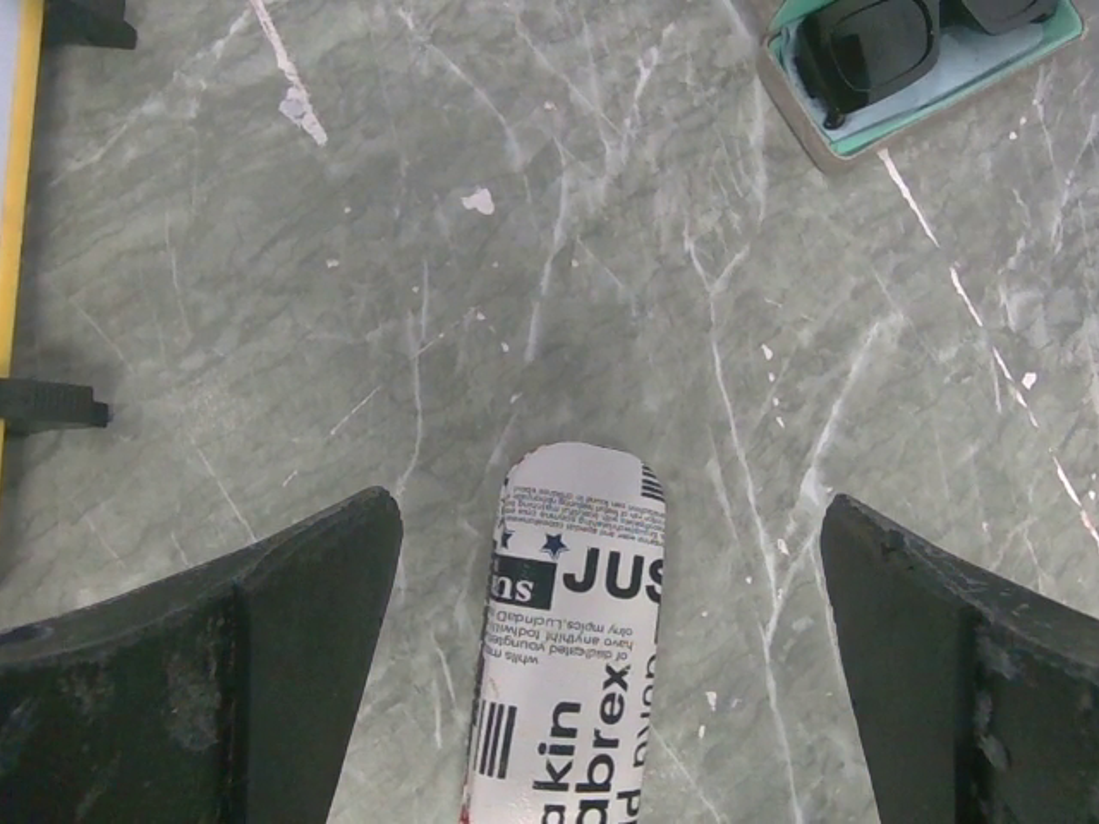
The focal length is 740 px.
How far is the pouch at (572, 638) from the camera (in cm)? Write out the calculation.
Actual size ≈ 6.0 cm
Endpoints: (483, 628), (654, 648)
Size in the image = sqrt((654 - 483)^2 + (648 - 628)^2) = 172 px
Distance from the camera = focal length * actual size / size in the image = 740 * 6.0 / 172 = 25.8 cm
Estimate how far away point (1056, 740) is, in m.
0.066
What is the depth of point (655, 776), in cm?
28.7
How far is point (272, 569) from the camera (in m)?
0.099
